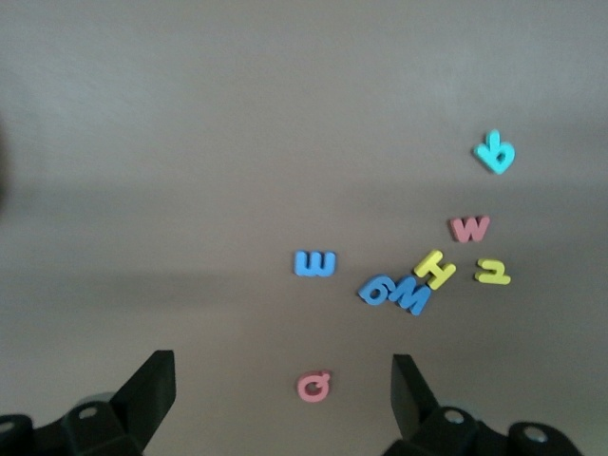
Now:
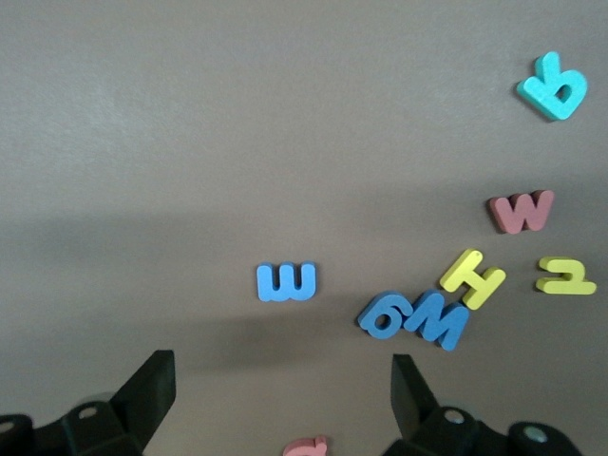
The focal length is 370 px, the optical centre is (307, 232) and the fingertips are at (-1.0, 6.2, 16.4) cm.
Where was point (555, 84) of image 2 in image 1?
[496, 150]
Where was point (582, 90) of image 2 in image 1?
[512, 156]
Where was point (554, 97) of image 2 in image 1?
[495, 159]
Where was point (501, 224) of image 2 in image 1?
[456, 235]
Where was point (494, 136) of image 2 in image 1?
[456, 177]
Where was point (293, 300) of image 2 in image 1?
[318, 276]
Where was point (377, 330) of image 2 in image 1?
[371, 299]
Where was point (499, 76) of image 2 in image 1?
[462, 141]
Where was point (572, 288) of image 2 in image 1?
[496, 279]
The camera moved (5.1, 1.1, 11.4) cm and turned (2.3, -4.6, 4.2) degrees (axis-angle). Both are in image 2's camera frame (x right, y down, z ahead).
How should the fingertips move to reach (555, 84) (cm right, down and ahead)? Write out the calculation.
In image 1: (496, 150)
Lens distortion: small
Without the rotation = (496, 150) rotated by (-2.3, 4.6, -4.2) degrees = (527, 147)
Disparity in y = 147 - 84 = 63 px
Pixels from centre = 147 - 232 = -85 px
Depth = (focal length * move down - pixels from centre * move ahead) / disparity = (370 * 1.1 - (-85) * 11.4) / 63 = (407 - (-969)) / 63 = 1376 / 63 = 21.8 cm
Right of the camera ≈ 14.8 cm
Down from the camera ≈ -8.9 cm
From the fingertips = (right, down, depth) - fingertips = (14.8, -8.9, 21.8) - (-1.0, 6.2, 16.4) = (15.8, -15.1, 5.4) cm
If I closed now, would that point be between the fingertips? no
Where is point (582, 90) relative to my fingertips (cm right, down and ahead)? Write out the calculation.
In image 1: (512, 156)
Lens distortion: small
Without the rotation = (512, 156) rotated by (-2.3, 4.6, -4.2) degrees = (545, 152)
Disparity in y = 152 - 90 = 62 px
Pixels from centre = 152 - 232 = -80 px
Depth = (focal length * move down - pixels from centre * move ahead) / disparity = (370 * 1.1 - (-80) * 11.4) / 62 = (407 - (-912)) / 62 = 1319 / 62 = 21.3 cm
Right of the camera ≈ 16.1 cm
Down from the camera ≈ -8.2 cm
From the fingertips = (right, down, depth) - fingertips = (16.1, -8.2, 21.3) - (-1.0, 6.2, 16.4) = (17.1, -14.4, 4.9) cm
If I closed now, would that point be between the fingertips? no
